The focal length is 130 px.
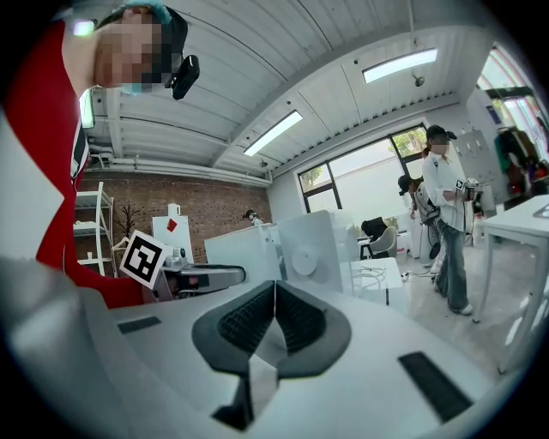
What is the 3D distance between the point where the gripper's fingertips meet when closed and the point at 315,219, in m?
0.110

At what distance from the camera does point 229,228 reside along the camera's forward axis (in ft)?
9.784

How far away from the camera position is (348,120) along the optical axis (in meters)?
2.091

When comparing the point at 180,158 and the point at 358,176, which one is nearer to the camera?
the point at 180,158

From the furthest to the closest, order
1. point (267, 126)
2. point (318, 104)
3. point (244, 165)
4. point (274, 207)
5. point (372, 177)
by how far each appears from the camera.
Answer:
point (274, 207), point (244, 165), point (372, 177), point (267, 126), point (318, 104)

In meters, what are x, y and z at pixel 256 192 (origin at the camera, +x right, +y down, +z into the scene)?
(-0.556, -0.767, 3.860)

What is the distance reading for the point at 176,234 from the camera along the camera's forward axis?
1.613 m

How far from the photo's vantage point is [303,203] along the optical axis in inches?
136.83

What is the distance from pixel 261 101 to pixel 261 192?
2645mm

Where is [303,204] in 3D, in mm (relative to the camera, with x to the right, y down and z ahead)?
(760, -361, 3465)

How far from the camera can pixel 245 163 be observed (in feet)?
10.240

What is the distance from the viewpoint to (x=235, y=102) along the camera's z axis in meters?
1.453

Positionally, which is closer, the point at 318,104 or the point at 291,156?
the point at 318,104

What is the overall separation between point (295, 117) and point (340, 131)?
158.5 centimetres

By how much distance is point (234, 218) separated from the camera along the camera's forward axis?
3.145 m

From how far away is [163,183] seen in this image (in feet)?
6.624

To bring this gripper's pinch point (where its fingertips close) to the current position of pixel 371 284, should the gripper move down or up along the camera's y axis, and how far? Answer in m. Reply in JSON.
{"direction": "down", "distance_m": 0.171}

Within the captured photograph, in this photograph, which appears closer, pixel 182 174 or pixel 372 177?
pixel 182 174

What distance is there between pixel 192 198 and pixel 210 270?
283.3cm

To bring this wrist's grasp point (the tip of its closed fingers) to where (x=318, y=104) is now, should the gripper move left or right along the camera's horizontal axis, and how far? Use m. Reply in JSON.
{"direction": "right", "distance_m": 0.727}

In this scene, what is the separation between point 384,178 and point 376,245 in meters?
1.978

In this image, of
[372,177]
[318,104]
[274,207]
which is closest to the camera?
[318,104]

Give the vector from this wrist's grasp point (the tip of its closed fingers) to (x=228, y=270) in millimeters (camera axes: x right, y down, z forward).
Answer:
(-72, 36, 97)

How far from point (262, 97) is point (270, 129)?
492 mm

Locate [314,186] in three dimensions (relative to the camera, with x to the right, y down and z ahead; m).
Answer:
(1.067, -0.855, 3.404)

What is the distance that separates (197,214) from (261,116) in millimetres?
2188

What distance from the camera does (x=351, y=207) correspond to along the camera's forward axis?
9.322ft
